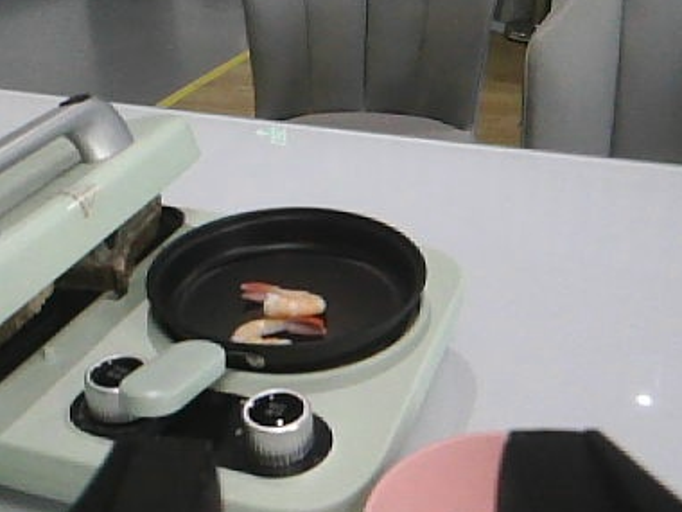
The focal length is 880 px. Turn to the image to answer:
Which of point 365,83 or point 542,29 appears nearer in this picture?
point 542,29

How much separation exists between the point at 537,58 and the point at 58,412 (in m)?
0.94

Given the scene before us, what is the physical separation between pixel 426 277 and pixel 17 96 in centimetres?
68.8

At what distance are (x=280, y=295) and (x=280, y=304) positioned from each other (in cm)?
1.5

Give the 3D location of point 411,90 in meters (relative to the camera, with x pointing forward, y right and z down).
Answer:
(1.804, 0.145, -0.337)

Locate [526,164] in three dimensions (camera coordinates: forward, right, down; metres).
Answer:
(0.850, 0.178, -0.088)

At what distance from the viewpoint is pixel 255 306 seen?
0.53 meters

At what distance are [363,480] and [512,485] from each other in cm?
30.4

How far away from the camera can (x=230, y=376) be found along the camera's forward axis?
46.0cm

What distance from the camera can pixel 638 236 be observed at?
0.72 metres

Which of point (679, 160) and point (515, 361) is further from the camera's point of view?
point (679, 160)

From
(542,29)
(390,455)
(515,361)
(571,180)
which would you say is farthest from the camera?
(542,29)

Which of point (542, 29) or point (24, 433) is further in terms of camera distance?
point (542, 29)

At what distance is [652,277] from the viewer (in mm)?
663

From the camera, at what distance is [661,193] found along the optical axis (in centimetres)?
79.2

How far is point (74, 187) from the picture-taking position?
0.49 m

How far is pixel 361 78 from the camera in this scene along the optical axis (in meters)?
1.82

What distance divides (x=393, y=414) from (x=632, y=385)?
19.1 centimetres

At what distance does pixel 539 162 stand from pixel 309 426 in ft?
1.71

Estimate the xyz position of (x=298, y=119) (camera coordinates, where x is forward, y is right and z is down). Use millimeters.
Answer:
(1805, -86, -279)

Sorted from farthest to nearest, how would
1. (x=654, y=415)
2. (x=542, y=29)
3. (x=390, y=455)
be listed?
(x=542, y=29) → (x=654, y=415) → (x=390, y=455)

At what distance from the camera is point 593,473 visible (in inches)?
3.88

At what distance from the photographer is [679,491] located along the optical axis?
0.47 m
